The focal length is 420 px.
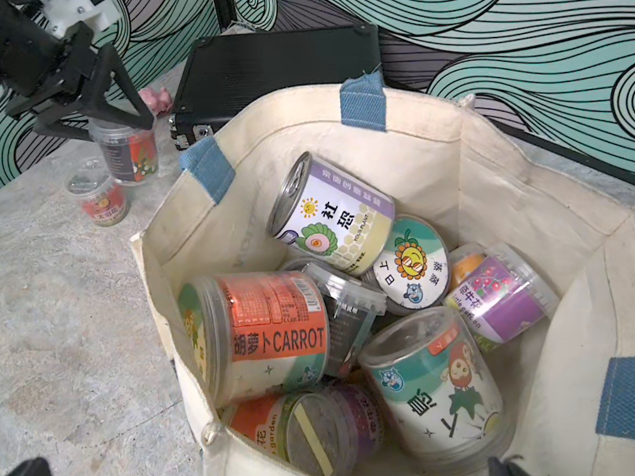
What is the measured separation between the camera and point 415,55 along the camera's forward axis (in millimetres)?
664

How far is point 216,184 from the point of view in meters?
0.30

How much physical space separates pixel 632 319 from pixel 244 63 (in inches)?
21.96

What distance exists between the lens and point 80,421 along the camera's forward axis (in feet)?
1.31

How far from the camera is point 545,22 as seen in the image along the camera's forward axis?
0.54 m

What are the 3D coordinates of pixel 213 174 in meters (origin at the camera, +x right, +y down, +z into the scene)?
(-0.077, -0.043, 0.300)

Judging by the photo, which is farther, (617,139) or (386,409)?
(617,139)

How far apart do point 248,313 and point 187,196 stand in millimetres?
84

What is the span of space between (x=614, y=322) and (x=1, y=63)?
0.46 m

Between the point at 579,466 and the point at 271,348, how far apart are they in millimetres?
168

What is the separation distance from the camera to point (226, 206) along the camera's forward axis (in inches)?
12.28

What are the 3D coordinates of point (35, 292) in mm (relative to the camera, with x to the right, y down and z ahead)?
(-351, 63, 482)

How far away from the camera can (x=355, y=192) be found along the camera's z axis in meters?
0.34

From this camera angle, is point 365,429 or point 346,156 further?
point 346,156

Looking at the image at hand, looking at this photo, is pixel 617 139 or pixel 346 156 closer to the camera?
pixel 346 156

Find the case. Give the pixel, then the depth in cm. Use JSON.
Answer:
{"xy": [277, 70], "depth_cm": 61.5}

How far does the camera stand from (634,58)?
50.9 cm

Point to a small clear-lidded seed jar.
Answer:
[127, 155]

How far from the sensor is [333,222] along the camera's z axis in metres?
0.33
